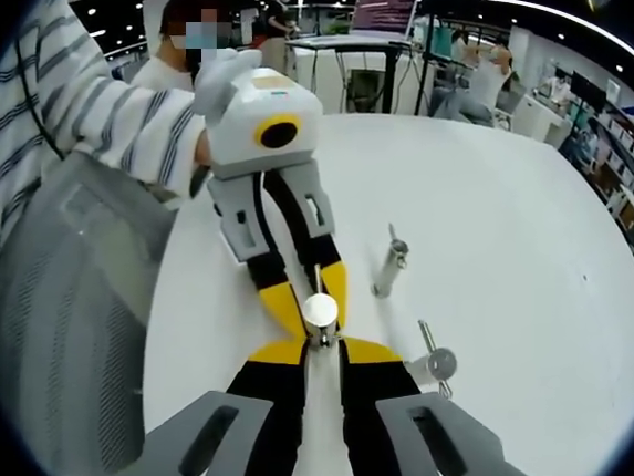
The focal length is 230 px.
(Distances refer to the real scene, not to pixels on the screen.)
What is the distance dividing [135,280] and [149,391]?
0.119 metres

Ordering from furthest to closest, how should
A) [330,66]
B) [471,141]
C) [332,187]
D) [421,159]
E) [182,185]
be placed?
[330,66] → [471,141] → [421,159] → [332,187] → [182,185]

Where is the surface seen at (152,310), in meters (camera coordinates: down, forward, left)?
(0.071, 0.180, 0.161)

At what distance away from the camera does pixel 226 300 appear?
192 mm

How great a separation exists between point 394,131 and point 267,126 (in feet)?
1.207

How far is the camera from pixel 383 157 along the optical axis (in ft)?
1.103

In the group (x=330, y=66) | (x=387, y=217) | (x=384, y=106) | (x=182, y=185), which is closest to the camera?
(x=182, y=185)

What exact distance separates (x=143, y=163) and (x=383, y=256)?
0.829ft

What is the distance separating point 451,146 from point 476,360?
385 millimetres

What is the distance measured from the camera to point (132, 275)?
0.632 ft

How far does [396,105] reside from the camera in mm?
1629

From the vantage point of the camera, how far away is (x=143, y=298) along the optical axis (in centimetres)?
19.5

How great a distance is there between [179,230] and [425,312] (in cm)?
27.5

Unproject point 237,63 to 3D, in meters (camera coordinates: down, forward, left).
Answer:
(-0.104, 0.106, 0.048)

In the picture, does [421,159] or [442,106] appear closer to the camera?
[421,159]

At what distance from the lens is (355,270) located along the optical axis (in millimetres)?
211

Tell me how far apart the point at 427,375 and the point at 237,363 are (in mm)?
136

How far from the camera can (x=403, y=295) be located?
0.633 feet

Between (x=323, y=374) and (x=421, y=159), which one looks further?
(x=421, y=159)

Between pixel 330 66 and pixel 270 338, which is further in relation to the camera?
pixel 330 66

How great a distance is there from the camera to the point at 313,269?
0.160 meters

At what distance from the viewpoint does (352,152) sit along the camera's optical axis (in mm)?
344

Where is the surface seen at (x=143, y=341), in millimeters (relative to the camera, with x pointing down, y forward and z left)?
(108, 176, 180)
